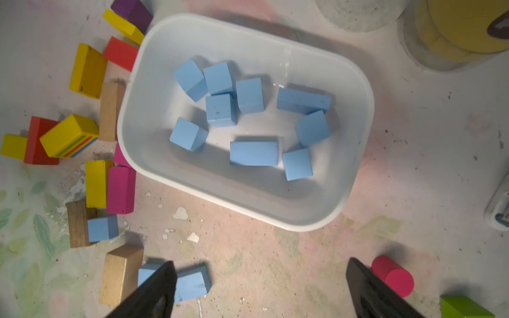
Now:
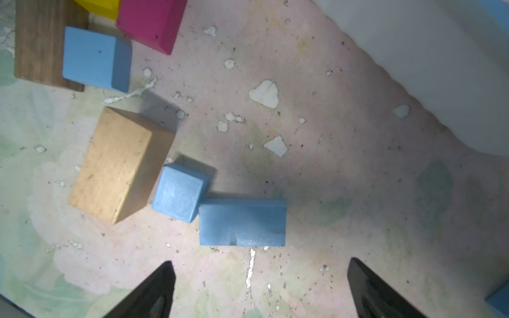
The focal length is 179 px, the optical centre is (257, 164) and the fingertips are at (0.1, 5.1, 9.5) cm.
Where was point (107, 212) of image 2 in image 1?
[115, 302]
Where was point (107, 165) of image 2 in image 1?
[111, 279]
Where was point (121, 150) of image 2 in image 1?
[116, 270]
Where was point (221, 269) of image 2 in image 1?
[184, 317]
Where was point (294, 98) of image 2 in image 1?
[194, 211]
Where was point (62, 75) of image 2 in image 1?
[89, 241]
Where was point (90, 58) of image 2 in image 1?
[98, 230]
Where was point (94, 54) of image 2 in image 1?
[100, 227]
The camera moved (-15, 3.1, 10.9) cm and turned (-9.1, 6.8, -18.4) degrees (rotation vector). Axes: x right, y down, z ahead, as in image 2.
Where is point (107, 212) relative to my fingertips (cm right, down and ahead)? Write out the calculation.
Match in image 1: (115, 302)
Lens distortion: small
Without the rotation = (115, 302) rotated by (9.1, -6.8, 18.4) degrees = (57, 220)
Disparity in x = 57 - 107 = -50 px
Pixels from centre = 57 - 257 = -200 px
Depth = (focal length * move right - pixels from centre * move ahead) / disparity = (179 * (-15) - (-200) * 10.9) / (-50) = (-2685 - (-2180)) / (-50) = -505 / (-50) = 10.1 cm
Right of the camera ~ -8.5 cm
Down from the camera ~ 2.5 cm
Offset = (right, down, depth) - fingertips = (-8.5, 2.5, 10.1) - (0.1, 5.1, 9.5) = (-8.6, -2.6, 0.6) cm
Would closing now pinch that exact spot? no
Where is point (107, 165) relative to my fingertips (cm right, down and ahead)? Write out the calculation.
Match in image 1: (111, 279)
Lens distortion: small
Without the rotation = (111, 279) rotated by (9.1, -6.8, 18.4) degrees = (57, 198)
Disparity in x = 57 - 107 = -50 px
Pixels from centre = 57 - 257 = -200 px
Depth = (focal length * move right - pixels from centre * move ahead) / disparity = (179 * (-15) - (-200) * 10.9) / (-50) = (-2685 - (-2180)) / (-50) = -505 / (-50) = 10.1 cm
Right of the camera = (x - centre x) * depth / focal length = (107 - 257) * 10.1 / 179 = -8.5 cm
Down from the camera = (y - centre y) * depth / focal length = (165 - 164) * 10.1 / 179 = 0.1 cm
Offset = (right, down, depth) - fingertips = (-8.5, 0.1, 10.1) - (0.1, 5.1, 9.5) = (-8.6, -5.0, 0.6) cm
Would closing now pinch that exact spot? no
